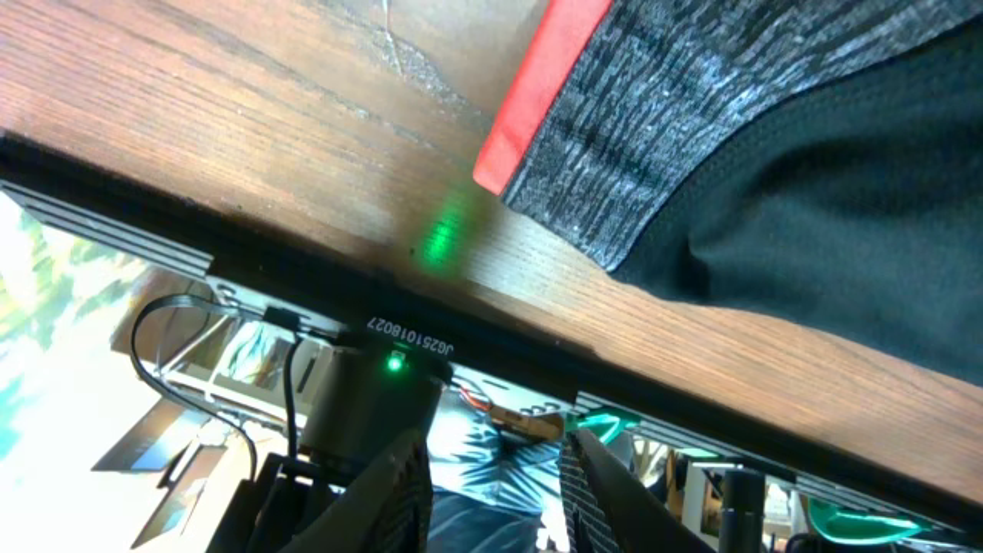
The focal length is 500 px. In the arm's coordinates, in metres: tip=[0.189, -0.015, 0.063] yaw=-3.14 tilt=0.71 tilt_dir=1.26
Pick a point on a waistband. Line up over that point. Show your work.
Waistband: at (645, 140)
Going straight down, the gripper lands at: (562, 176)
Gap right in the picture: about 0.016 m
Gap up in the picture: about 0.013 m
Picture right, in the arm's axes = (cos(yaw), sin(yaw)) = (cos(-3.14), sin(-3.14)) = (-1.000, -0.002)
Picture up, in the arm's axes = (-sin(yaw), cos(yaw)) = (0.002, -1.000)
Move = gap right * picture right + gap up * picture up = 0.016 * (-1.000, -0.002) + 0.013 * (0.002, -1.000) = (-0.016, -0.013) m
Goal = tip + move = (0.189, -0.015) + (-0.016, -0.013) = (0.173, -0.028) m
Length of the move = sqrt((-0.016)^2 + (-0.013)^2) = 0.021 m
Lined up before the move (within 0.02 m)? 0.021 >= 0.02, so no
